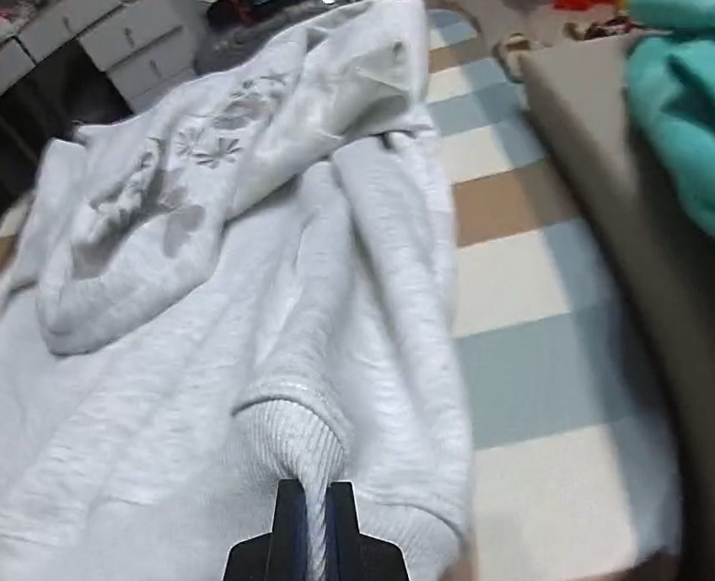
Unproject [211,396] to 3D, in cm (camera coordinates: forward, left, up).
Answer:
(28.3, 8.2, -5.9)

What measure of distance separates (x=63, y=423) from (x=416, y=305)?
0.839 ft

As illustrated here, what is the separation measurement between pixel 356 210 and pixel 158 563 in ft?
0.703

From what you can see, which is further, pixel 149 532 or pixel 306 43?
pixel 306 43

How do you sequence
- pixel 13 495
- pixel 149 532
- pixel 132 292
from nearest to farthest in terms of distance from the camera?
pixel 149 532 < pixel 13 495 < pixel 132 292

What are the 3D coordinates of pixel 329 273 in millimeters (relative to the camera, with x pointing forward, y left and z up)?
(235, 13, 8)

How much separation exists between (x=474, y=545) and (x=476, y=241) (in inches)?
7.03

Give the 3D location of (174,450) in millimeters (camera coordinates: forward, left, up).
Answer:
(265, 100, -86)

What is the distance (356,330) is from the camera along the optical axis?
224 mm

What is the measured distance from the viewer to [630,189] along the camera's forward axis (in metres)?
0.223

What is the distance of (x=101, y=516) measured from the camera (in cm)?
24.4

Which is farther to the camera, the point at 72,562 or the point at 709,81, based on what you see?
the point at 72,562

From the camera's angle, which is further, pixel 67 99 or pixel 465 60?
pixel 67 99

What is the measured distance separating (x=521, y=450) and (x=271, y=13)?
1.447 meters

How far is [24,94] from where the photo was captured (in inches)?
68.70

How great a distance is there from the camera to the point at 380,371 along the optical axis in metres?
0.207

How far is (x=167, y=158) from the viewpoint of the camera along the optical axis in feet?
1.469

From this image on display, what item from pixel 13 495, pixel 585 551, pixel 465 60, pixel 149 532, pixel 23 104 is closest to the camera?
pixel 585 551

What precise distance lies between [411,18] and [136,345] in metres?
0.424

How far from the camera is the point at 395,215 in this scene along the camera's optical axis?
0.924 feet

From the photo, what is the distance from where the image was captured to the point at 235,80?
52.2 cm

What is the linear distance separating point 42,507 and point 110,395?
0.292ft

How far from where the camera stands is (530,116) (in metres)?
0.383
